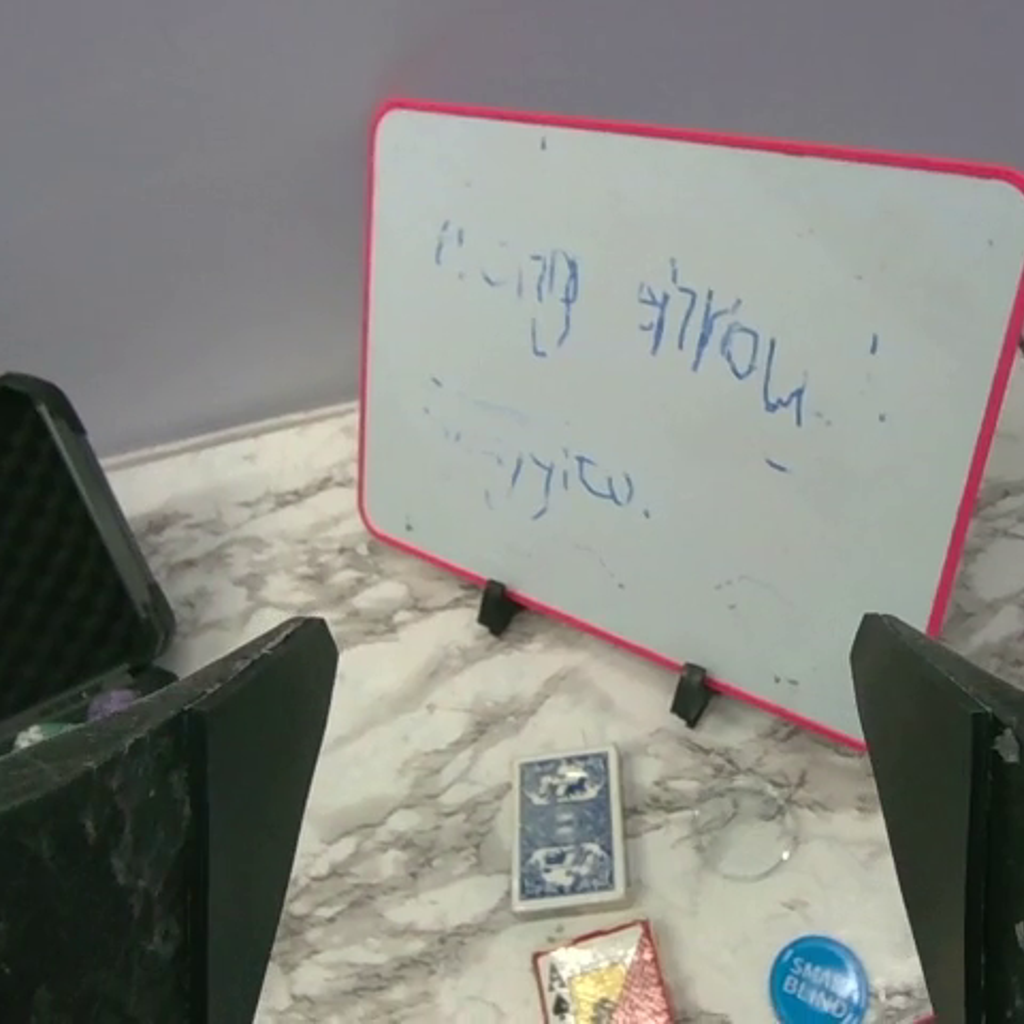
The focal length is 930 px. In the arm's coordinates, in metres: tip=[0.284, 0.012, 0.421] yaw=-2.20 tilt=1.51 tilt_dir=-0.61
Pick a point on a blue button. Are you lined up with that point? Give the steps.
Blue button: at (820, 980)
Spot straight below the gripper: (780, 1018)
Error right in the picture ≈ 0.022 m
Error up in the picture ≈ 0.016 m
Picture right, in the arm's axes = (cos(yaw), sin(yaw)) = (cos(-2.20), sin(-2.20)) = (-0.589, -0.808)
Picture up, in the arm's axes = (-sin(yaw), cos(yaw)) = (0.808, -0.589)
Move = error right × picture right + error up × picture up = 0.022 × (-0.589, -0.808) + 0.016 × (0.808, -0.589) = (0.000, -0.027) m
New position = tip + move = (0.284, 0.012) + (0.000, -0.027) = (0.284, -0.015) m
Distance to move = √(0.000² + (-0.027)²) = 0.027 m
Lined up (within 0.02 m)? 0.027 ≥ 0.02, so no
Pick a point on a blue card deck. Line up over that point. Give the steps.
Blue card deck: at (568, 794)
Spot straight below the gripper: (780, 1018)
Error right in the picture ≈ -0.112 m
Error up in the picture ≈ 0.118 m
Picture right, in the arm's axes = (cos(yaw), sin(yaw)) = (cos(-2.20), sin(-2.20)) = (-0.589, -0.808)
Picture up, in the arm's axes = (-sin(yaw), cos(yaw)) = (0.808, -0.589)
Move = error right × picture right + error up × picture up = -0.112 × (-0.589, -0.808) + 0.118 × (0.808, -0.589) = (0.161, 0.021) m
New position = tip + move = (0.284, 0.012) + (0.161, 0.021) = (0.445, 0.033) m
Distance to move = √(0.161² + 0.021²) = 0.162 m
Lined up before moving (within 0.02 m)? 0.162 ≥ 0.02, so no
